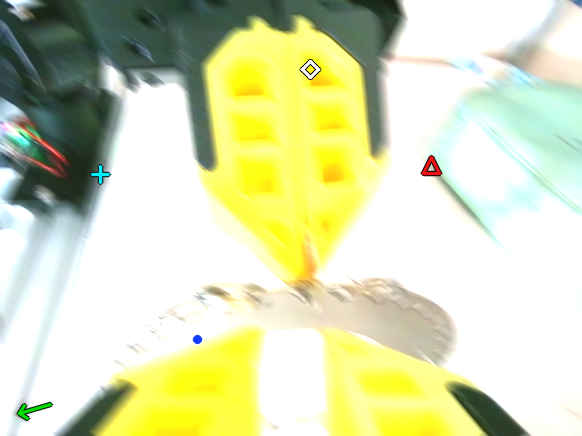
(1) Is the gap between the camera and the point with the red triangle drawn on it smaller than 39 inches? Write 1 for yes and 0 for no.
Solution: 1
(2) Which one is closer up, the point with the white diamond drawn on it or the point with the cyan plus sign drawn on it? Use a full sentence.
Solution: Between the point with the white diamond drawn on it and the point with the cyan plus sign drawn on it, the lens is nearest to the point with the white diamond drawn on it.
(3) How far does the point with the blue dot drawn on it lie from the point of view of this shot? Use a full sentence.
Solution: From the viewpoint of this photo, the point with the blue dot drawn on it is 4.3 inches away.
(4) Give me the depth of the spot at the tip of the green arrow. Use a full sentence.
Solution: Measured from the camera, the spot at the tip of the green arrow is 9.2 inches away.
